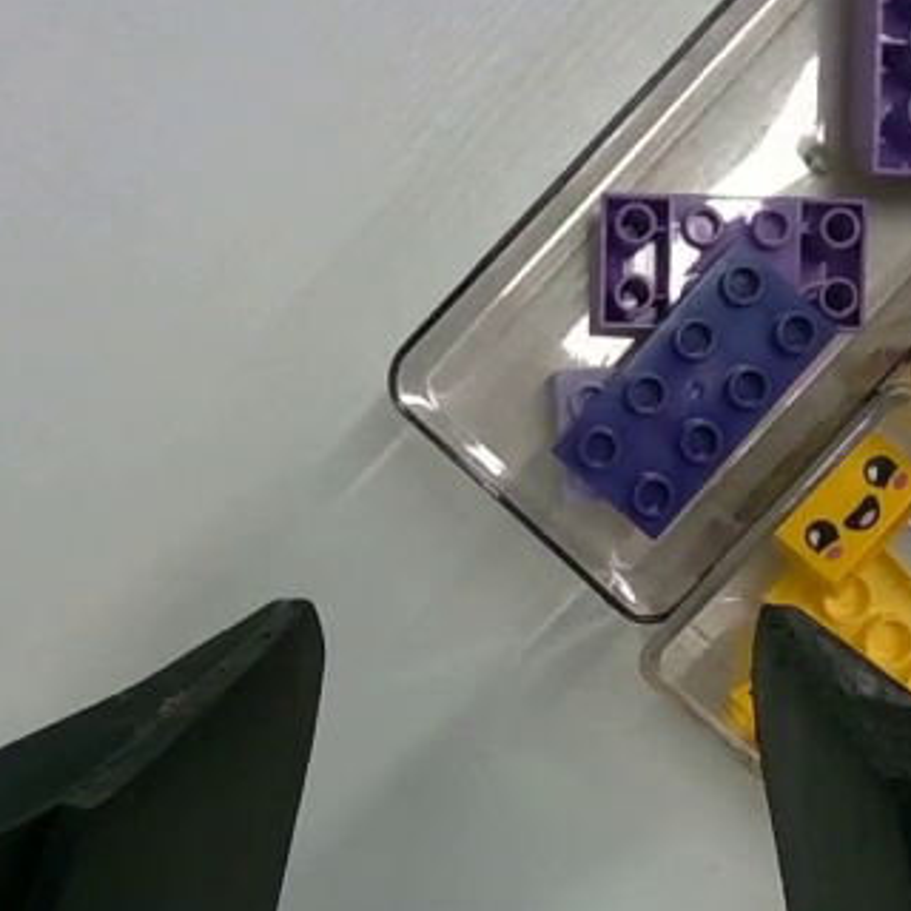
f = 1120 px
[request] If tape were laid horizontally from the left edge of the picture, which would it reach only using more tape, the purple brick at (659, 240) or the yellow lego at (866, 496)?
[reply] the yellow lego
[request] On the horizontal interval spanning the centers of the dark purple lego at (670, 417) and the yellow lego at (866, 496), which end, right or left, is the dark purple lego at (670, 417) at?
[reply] left
